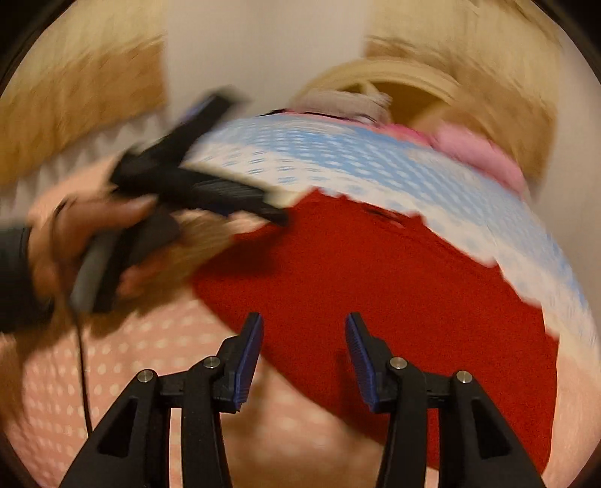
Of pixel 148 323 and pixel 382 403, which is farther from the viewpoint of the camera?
pixel 148 323

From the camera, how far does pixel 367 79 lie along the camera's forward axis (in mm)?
1343

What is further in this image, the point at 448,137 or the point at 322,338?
the point at 448,137

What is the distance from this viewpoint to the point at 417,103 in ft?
4.117

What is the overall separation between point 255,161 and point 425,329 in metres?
0.439

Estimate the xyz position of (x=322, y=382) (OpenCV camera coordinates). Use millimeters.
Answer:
(13, 84, 143)

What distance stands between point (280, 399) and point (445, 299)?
188 mm

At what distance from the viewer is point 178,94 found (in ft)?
4.385

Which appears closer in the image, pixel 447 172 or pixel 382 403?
pixel 382 403

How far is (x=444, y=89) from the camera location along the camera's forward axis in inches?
42.21

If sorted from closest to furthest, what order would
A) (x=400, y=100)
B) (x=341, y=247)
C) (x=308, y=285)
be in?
(x=308, y=285) → (x=341, y=247) → (x=400, y=100)

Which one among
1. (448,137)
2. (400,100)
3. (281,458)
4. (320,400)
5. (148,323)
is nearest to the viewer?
(281,458)

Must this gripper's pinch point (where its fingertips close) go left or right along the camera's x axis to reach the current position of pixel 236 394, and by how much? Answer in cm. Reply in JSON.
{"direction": "left", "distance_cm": 2.2}

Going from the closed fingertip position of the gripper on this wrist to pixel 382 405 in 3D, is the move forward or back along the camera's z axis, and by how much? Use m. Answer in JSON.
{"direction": "back", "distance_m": 0.069}

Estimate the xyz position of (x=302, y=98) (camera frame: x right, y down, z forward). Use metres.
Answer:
(-0.004, -1.234, 1.468)

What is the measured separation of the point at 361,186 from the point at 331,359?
0.348 m

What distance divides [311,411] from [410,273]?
0.173 m

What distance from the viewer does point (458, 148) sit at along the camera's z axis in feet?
2.978

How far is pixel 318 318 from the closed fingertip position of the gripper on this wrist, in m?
0.055

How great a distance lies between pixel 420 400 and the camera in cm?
5.4

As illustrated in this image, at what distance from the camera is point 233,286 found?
197 mm

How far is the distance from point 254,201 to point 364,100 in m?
1.655

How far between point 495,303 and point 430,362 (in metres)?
0.151

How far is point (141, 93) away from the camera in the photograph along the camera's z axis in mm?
1038

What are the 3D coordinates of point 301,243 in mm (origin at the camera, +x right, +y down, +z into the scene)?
(-2, -17, 251)

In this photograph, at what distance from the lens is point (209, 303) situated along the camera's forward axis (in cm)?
18.1

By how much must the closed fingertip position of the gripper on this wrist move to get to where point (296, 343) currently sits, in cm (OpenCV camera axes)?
(-0.6, 2.6, 3.5)
